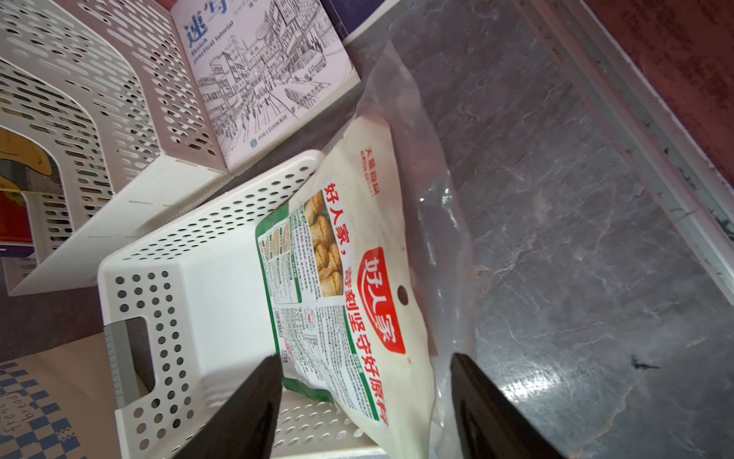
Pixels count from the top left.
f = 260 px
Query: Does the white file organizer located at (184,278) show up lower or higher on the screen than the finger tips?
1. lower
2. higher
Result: 2
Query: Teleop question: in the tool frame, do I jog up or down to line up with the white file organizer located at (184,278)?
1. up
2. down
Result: 2
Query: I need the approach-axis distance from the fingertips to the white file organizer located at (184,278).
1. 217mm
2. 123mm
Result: 1
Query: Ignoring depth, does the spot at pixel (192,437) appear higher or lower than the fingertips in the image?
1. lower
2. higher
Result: 1
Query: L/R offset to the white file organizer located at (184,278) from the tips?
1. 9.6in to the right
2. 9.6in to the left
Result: 2
